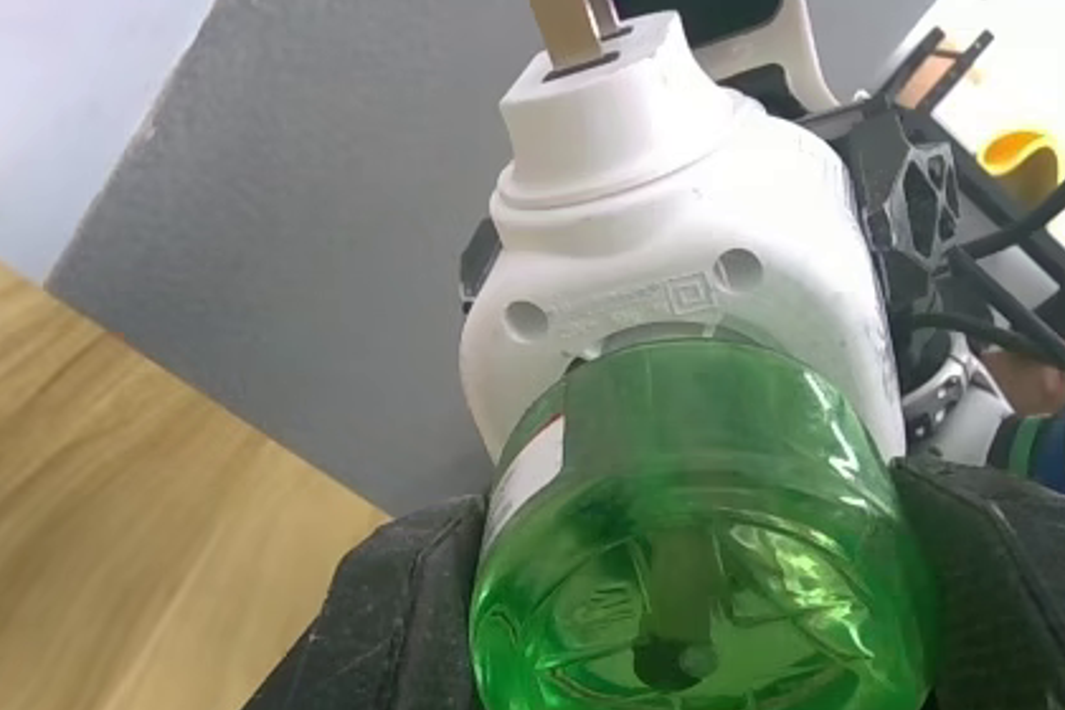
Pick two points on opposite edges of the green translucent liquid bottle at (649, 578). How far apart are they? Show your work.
True span ≈ 4.0 cm
Opposite edges: (477, 578), (926, 578)
Span in the image = 926 − 477 = 449 px
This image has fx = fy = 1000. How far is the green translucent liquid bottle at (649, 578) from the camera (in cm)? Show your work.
Depth = focal length × true span / span in the image = 1000 × 4.0 / 449 = 8.9 cm
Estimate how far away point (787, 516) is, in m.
0.086
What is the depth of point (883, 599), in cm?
8.8
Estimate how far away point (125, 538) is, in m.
0.423
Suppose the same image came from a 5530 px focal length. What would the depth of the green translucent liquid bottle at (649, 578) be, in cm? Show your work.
Depth = focal length × true span / span in the image = 5530 × 4.0 / 449 = 49.3 cm
